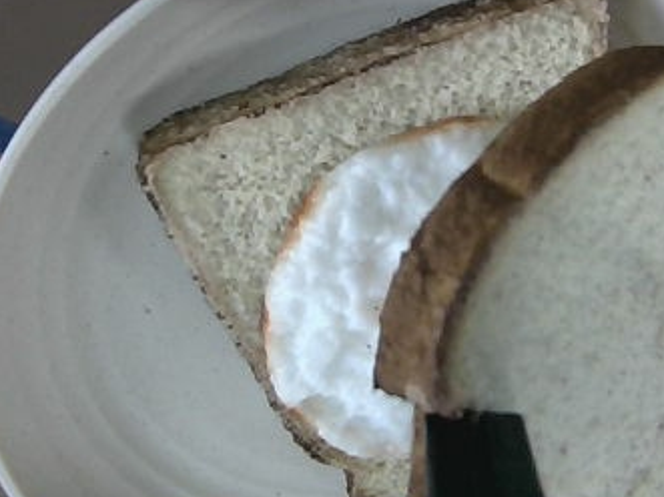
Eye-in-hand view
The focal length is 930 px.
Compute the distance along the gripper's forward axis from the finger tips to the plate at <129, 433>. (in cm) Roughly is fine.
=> about 7 centimetres
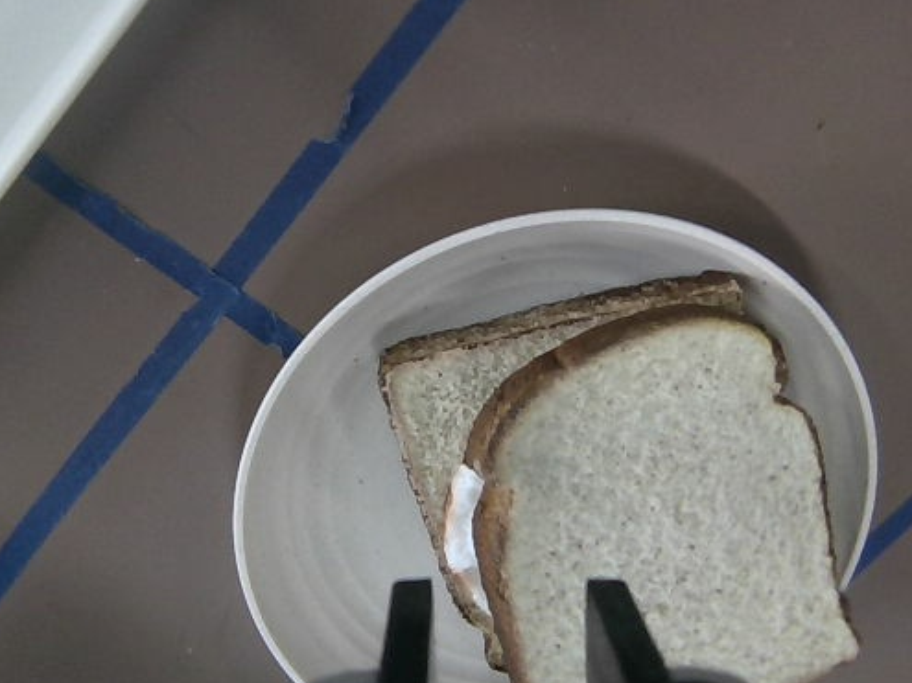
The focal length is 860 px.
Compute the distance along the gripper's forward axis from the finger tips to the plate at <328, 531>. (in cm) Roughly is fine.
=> about 12 centimetres
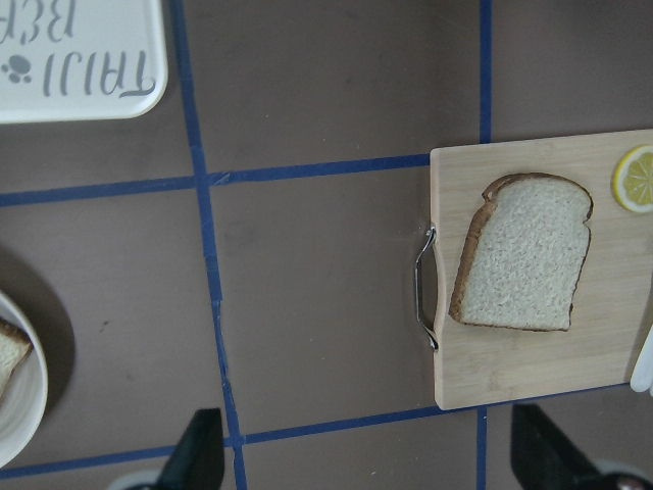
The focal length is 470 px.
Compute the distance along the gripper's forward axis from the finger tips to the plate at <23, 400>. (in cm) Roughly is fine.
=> about 23 centimetres
